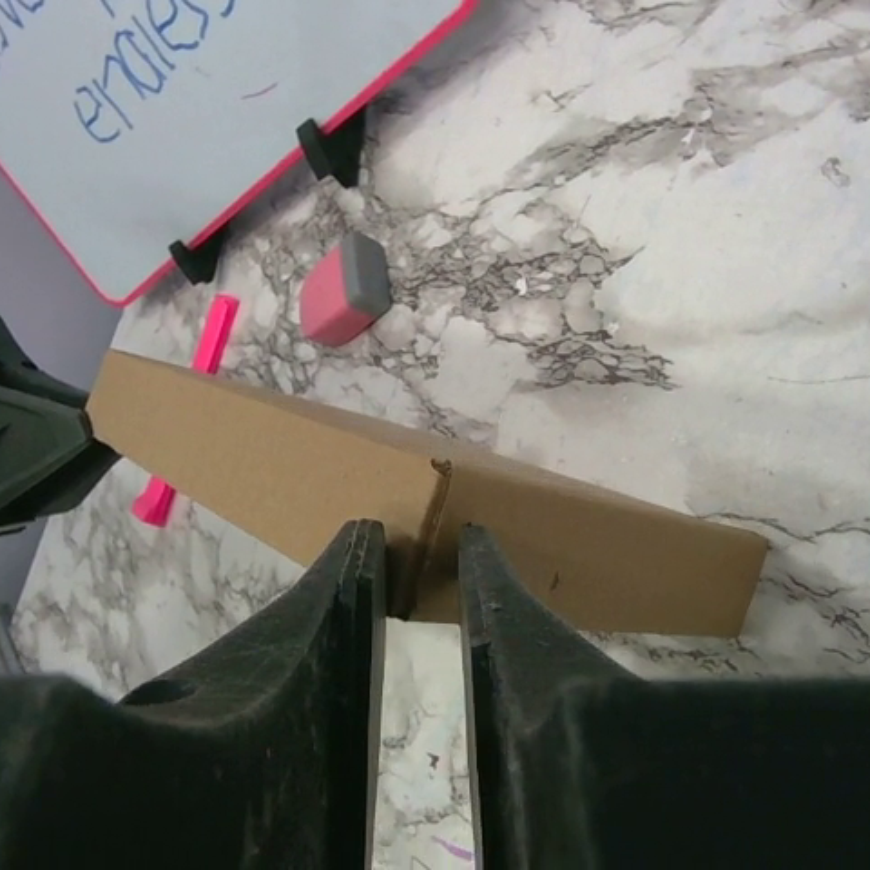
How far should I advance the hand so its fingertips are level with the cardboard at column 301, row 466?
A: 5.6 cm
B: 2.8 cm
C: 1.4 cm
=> B
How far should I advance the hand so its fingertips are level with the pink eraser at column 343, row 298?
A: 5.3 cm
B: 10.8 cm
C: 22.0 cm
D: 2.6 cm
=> C
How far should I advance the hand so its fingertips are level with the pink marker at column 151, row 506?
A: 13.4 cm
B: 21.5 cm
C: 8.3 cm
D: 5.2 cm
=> B
